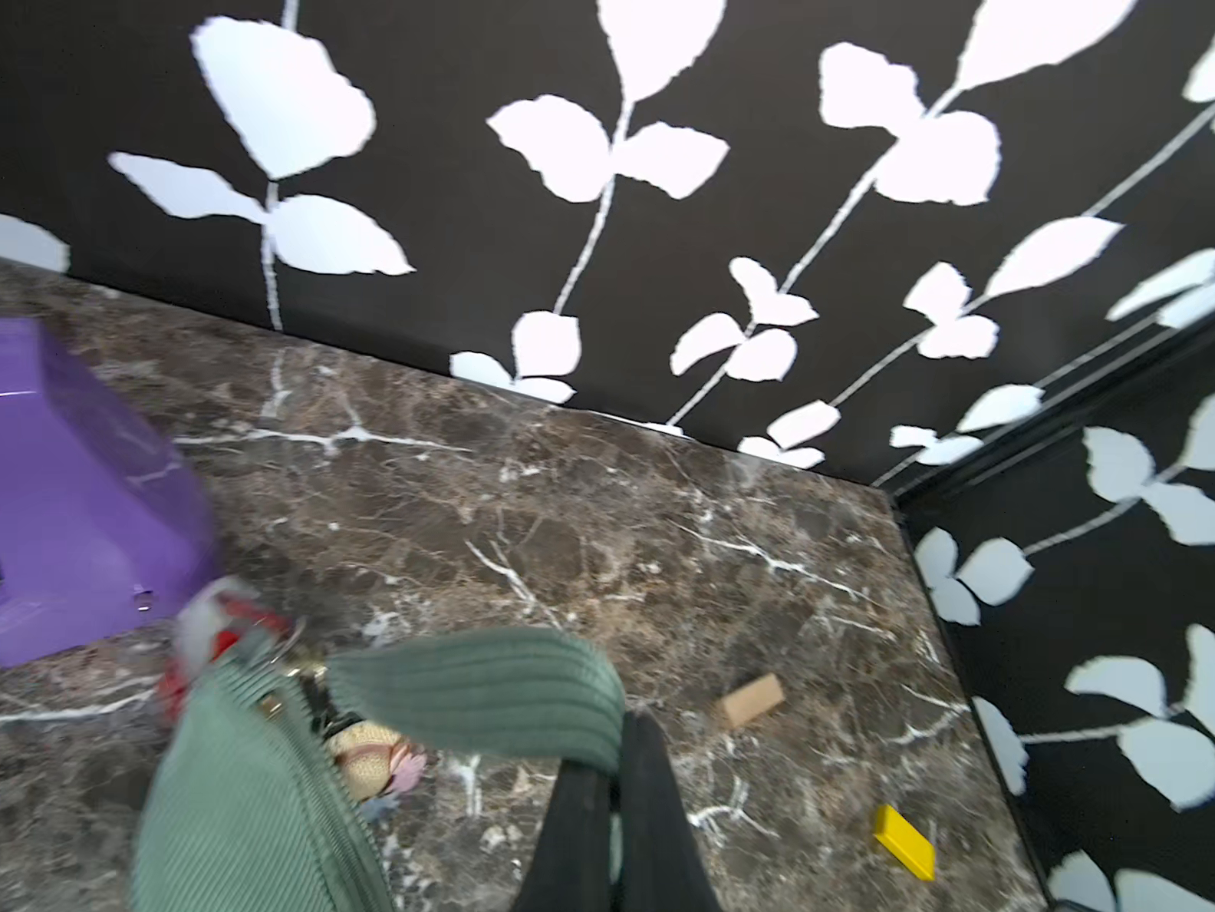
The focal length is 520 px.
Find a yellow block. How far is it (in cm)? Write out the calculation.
Pixel: (894, 833)
Endpoints: (876, 816), (933, 868)
Apparent span = sqrt((933 - 876)**2 + (868 - 816)**2) = 77 px
Real span ~ 7.0 cm
Distance from the camera = focal length * real span / apparent span = 520 * 7.0 / 77 = 47.3 cm
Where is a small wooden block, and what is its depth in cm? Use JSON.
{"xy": [762, 695], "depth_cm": 50.4}
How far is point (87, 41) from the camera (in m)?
0.318
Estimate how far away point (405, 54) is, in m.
0.338
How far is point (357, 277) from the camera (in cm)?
46.1
